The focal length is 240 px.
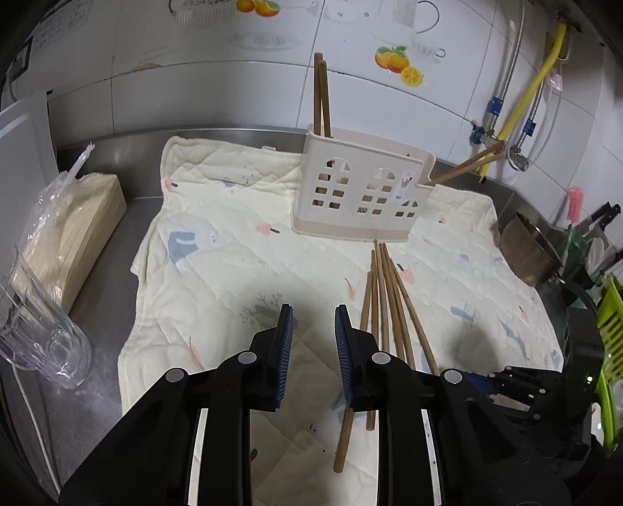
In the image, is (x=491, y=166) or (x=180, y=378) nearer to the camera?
(x=180, y=378)

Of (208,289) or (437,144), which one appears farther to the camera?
(437,144)

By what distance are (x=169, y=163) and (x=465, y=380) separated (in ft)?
1.313

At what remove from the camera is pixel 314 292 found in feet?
0.883

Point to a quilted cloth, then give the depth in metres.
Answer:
(234, 253), 0.283 metres

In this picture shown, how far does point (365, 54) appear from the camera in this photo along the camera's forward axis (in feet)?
0.901

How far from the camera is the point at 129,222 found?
29.5 cm

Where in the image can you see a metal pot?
(530, 249)

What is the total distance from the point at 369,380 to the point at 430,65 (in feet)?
1.532

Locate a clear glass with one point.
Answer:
(43, 343)

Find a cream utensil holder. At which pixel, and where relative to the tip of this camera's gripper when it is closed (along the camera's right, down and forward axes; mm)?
[360, 195], offset (60, -107, 168)

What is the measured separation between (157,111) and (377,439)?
510 millimetres

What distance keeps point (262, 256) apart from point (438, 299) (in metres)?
0.243

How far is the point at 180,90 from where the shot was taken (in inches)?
10.36

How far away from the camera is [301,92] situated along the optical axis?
312 mm

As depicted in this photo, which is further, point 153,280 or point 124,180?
point 124,180

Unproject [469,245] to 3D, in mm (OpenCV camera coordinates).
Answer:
(318, -12, 419)

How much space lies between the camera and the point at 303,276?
283 mm

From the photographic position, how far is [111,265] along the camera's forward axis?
0.770 ft

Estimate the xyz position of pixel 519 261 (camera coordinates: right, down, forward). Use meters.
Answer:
(0.437, 0.021, 0.371)

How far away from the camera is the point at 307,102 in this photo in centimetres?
32.6
